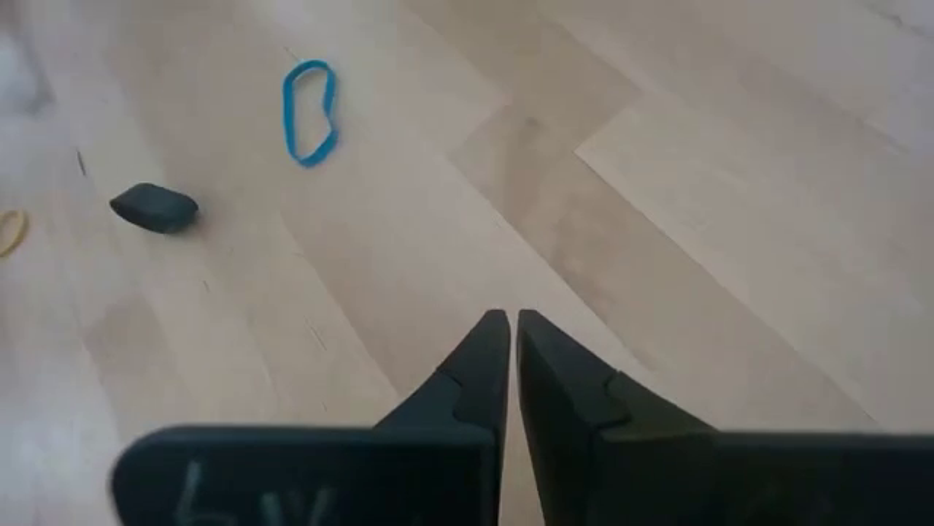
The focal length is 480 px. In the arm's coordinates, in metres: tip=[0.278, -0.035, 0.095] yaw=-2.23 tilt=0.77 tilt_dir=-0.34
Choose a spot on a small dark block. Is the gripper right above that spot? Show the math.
Small dark block: at (153, 206)
Going straight down, the gripper lands at: (562, 388)
Error right in the picture ≈ -0.226 m
Error up in the picture ≈ 0.107 m
Picture right, in the arm's axes = (cos(yaw), sin(yaw)) = (cos(-2.23), sin(-2.23)) = (-0.612, -0.790)
Picture up, in the arm's axes = (-sin(yaw), cos(yaw)) = (0.790, -0.612)
Move = error right · picture right + error up · picture up = -0.226 · (-0.612, -0.790) + 0.107 · (0.790, -0.612) = (0.223, 0.113) m
Target = tip + move = (0.278, -0.035) + (0.223, 0.113) = (0.501, 0.078) m
Distance to move = √(0.223² + 0.113²) = 0.250 m
Lined up (within 0.02 m)? 0.250 ≥ 0.02, so no
